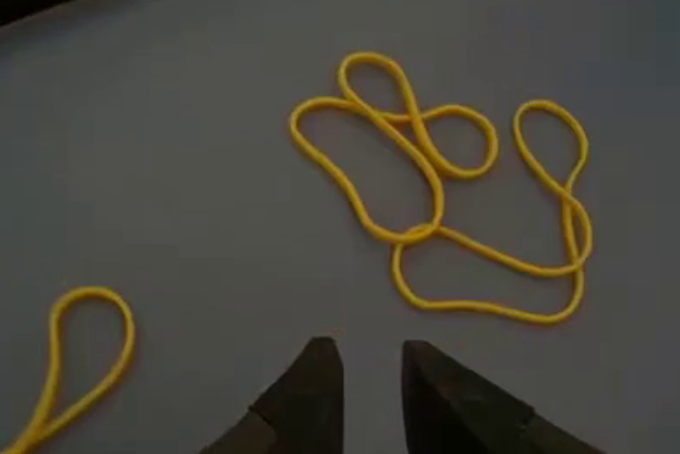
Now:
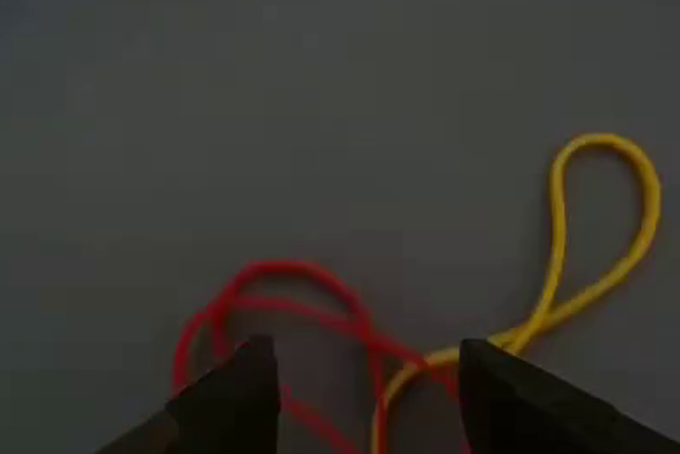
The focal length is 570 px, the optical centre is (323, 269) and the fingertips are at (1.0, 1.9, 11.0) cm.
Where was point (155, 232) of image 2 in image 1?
out of view
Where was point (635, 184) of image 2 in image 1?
[121, 321]
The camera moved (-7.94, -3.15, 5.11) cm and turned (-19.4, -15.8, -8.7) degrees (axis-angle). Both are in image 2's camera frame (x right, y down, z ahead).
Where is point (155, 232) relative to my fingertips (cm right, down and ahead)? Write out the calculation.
Match in image 1: out of view, so can't triangulate
Estimated depth ≈ 12.5 cm
Right of the camera = (x − centre x) × depth ÷ focal length = (155 − 323) × 12.5 ÷ 570 = -3.7 cm
Down from the camera = (y − centre y) × depth ÷ focal length = (232 − 269) × 12.5 ÷ 570 = -0.8 cm
Offset = (right, down, depth) − fingertips = (-3.7, -0.8, 12.5) − (1.0, 1.9, 11.0) = (-4.7, -2.7, 1.5) cm
Is that point where the fingertips would close? no
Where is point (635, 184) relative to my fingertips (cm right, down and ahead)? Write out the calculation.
Match in image 1: (121, 321)
Lens distortion: small
Corrected for the turn = (121, 321) rotated by (19.4, 15.8, 8.7) degrees = (292, 108)
Disparity in x = 292 − 635 = -343 px
Pixels from centre = 292 − 323 = -31 px
Depth = (focal length × move right − pixels from centre × move ahead) ÷ disparity = (570 × (-7.94) − (-31) × 5.11) ÷ (-343) = (-4525.8 − (-158.41)) ÷ (-343) = -4367.39 ÷ (-343) = 12.7 cm
Right of the camera = (x − centre x) × depth ÷ focal length = (635 − 323) × 12.7 ÷ 570 = 7.0 cm
Down from the camera = (y − centre y) × depth ÷ focal length = (184 − 269) × 12.7 ÷ 570 = -1.9 cm
Offset = (right, down, depth) − fingertips = (7.0, -1.9, 12.7) − (1.0, 1.9, 11.0) = (6.0, -3.8, 1.7) cm
Is that point where the fingertips would close? no
